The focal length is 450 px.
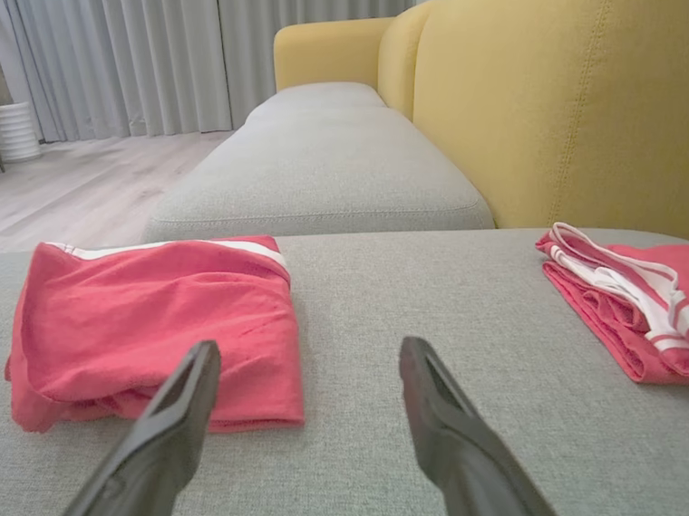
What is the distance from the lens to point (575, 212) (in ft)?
2.05

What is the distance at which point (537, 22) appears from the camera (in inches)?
25.98

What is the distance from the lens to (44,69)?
347.4 centimetres

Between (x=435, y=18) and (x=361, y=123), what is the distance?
413 mm

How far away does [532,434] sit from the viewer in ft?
0.72

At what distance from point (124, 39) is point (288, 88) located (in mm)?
1648

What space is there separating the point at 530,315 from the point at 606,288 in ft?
0.17

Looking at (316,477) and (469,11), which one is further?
(469,11)

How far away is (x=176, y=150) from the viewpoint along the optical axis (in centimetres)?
307.4

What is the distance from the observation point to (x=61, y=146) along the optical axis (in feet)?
11.62

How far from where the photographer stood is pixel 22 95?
335.1cm

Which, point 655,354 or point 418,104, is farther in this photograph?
point 418,104

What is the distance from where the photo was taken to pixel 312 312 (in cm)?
31.2

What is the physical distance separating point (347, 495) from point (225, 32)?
3.87 meters

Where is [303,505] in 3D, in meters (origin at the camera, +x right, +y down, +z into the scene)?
(-0.018, 0.108, 0.182)

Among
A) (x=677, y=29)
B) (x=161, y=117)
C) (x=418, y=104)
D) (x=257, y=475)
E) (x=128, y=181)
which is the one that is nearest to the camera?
(x=257, y=475)

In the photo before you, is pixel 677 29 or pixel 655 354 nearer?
pixel 655 354

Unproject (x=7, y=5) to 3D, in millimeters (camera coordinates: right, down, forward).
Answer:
(-2469, -1866, 3246)

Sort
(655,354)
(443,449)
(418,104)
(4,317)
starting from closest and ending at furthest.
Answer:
(443,449) → (655,354) → (4,317) → (418,104)

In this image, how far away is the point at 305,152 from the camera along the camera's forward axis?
91.1cm

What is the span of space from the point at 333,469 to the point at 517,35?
0.72 meters

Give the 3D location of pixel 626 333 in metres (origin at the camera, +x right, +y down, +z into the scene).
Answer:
(0.169, 0.046, 0.277)

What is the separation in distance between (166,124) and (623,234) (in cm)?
381.8
